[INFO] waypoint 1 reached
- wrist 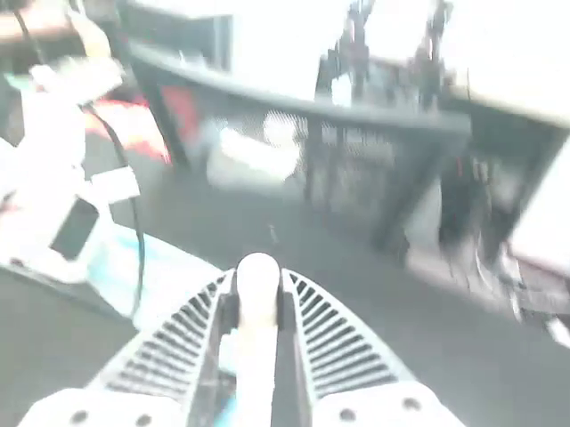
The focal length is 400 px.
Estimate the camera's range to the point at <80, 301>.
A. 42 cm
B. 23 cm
A
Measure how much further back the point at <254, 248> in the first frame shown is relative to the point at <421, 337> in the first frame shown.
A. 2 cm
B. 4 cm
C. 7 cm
C
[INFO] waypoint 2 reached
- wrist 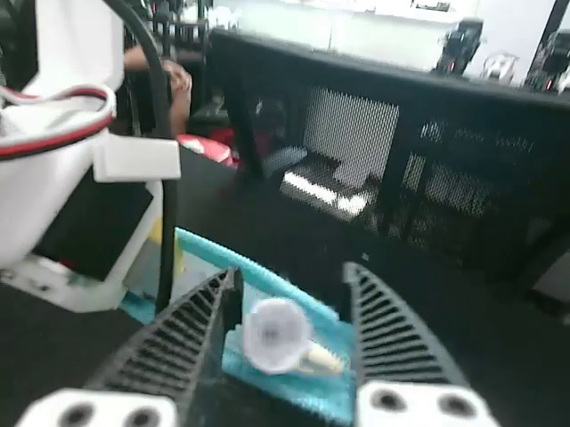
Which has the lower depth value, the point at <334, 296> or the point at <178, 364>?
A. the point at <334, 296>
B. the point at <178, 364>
B
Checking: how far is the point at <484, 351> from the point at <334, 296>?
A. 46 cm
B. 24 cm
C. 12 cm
C
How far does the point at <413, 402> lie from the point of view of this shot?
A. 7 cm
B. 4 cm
A
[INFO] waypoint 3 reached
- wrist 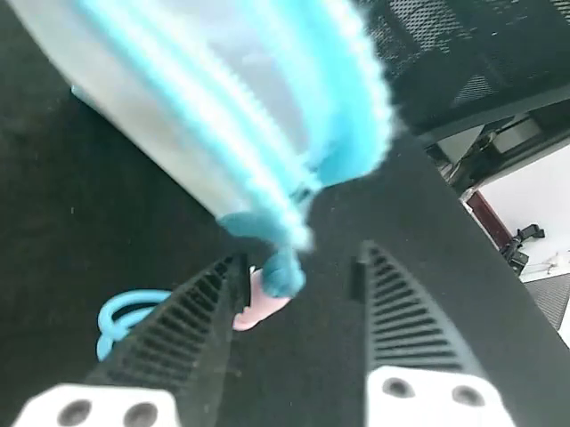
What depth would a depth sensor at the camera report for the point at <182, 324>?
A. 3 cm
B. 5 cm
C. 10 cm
C
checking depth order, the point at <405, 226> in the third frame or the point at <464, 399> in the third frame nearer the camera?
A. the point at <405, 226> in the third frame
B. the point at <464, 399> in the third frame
B
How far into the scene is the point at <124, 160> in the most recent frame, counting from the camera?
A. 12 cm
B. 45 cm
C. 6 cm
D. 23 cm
D
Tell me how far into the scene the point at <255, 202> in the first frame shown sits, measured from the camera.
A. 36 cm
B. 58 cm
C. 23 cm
B
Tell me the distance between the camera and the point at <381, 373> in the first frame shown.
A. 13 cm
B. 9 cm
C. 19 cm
B
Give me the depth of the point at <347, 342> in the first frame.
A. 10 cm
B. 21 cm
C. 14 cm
A
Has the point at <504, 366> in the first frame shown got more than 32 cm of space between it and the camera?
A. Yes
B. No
A
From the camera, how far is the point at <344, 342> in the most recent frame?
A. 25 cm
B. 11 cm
A
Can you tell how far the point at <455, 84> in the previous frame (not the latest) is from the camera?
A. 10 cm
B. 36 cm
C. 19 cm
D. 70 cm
B
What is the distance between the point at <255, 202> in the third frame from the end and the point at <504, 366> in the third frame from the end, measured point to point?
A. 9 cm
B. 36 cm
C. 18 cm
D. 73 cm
B
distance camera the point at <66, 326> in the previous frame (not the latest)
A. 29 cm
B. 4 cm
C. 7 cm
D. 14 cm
A
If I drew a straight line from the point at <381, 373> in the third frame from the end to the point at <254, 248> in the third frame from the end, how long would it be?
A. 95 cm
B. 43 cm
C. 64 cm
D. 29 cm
B
